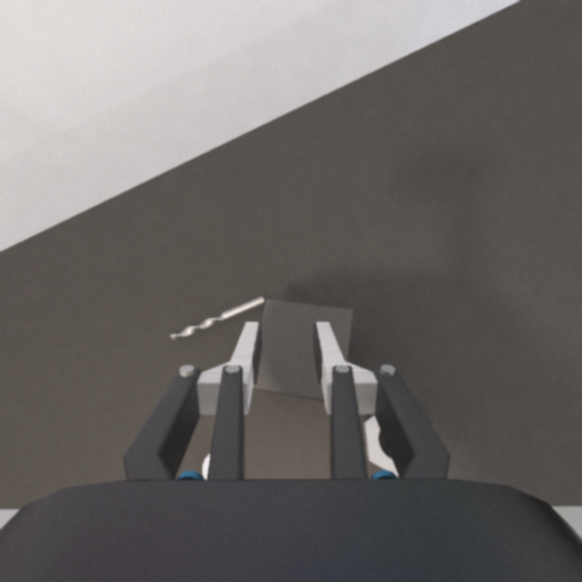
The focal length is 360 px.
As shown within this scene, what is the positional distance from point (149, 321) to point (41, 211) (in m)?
0.539

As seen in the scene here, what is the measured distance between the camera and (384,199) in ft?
0.985

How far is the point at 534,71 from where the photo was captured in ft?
1.060

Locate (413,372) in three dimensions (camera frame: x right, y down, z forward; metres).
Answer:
(0.086, 0.057, 0.253)

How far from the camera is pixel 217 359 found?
0.897 ft

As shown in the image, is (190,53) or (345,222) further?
(190,53)

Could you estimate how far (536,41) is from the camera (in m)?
0.334

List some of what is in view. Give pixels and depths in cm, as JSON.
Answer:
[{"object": "cube", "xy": [295, 347], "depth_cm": 21.4}]

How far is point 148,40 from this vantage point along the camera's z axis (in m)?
0.503

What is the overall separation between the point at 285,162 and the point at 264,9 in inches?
14.67

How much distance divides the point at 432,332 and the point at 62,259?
0.318 meters

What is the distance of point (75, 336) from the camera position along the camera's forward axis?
0.968ft

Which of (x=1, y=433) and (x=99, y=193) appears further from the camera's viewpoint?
(x=99, y=193)

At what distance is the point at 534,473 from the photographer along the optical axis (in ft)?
0.735

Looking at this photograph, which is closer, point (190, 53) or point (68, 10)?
point (68, 10)

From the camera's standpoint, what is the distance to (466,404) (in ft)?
0.793

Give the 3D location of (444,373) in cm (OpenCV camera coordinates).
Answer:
(10.7, 5.7, 25.0)

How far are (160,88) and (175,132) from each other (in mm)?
86
